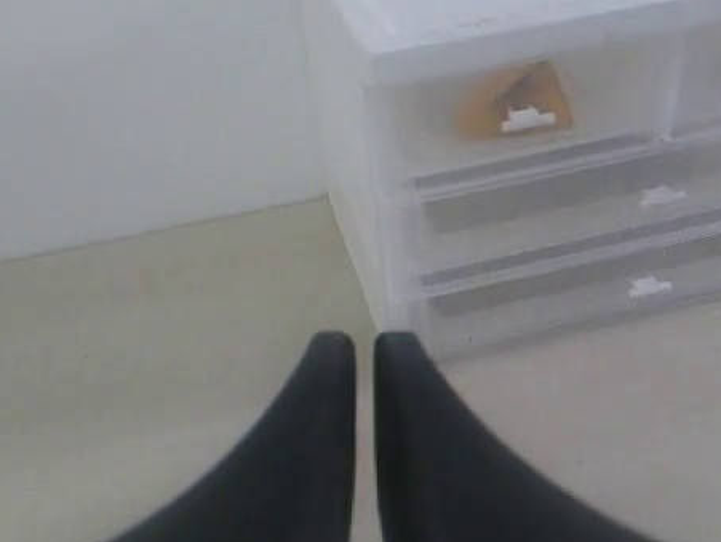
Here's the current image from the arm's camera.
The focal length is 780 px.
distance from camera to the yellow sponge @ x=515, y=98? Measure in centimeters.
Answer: It's roughly 44 cm from the lens.
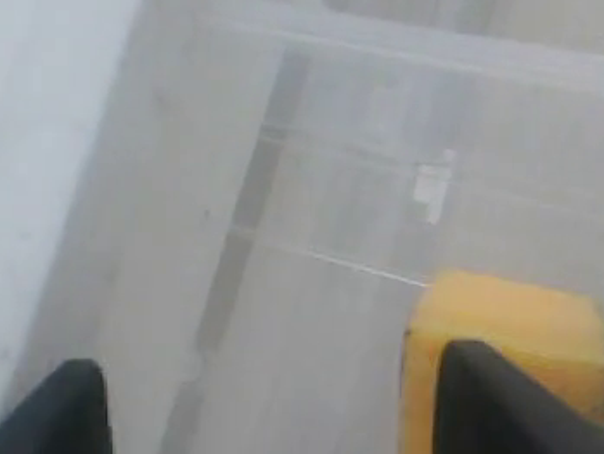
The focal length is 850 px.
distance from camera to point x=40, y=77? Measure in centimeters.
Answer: It's roughly 14 cm from the lens.
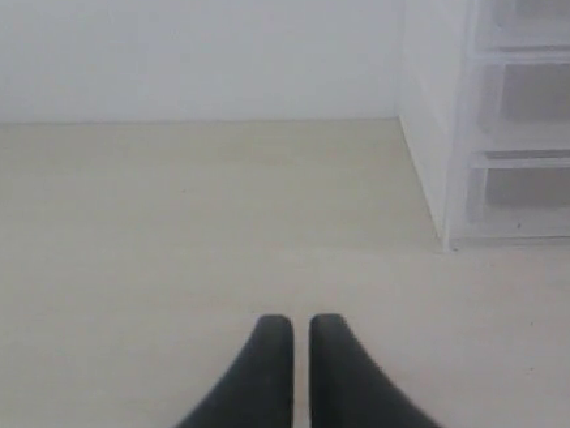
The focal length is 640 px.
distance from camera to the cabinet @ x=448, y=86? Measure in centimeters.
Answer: It's roughly 45 cm from the lens.
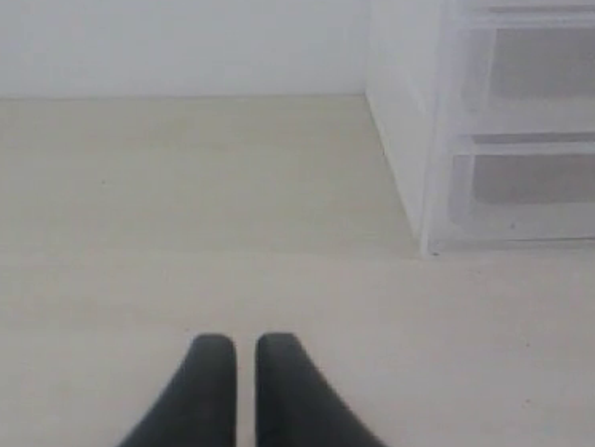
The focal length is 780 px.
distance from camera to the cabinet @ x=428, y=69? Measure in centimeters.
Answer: It's roughly 45 cm from the lens.
